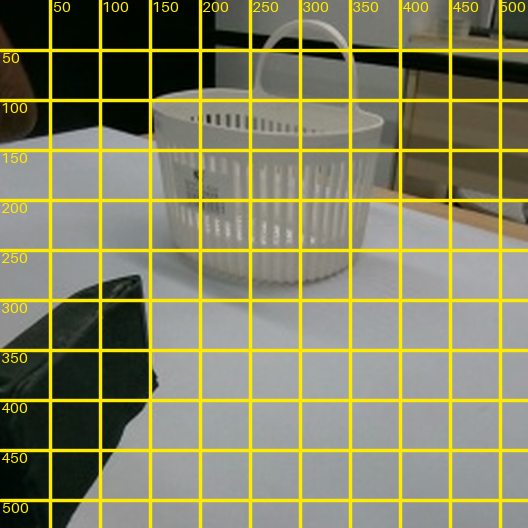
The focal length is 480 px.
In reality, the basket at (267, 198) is 0.14 meters wide.
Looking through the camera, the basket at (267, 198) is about 0.28 meters away.
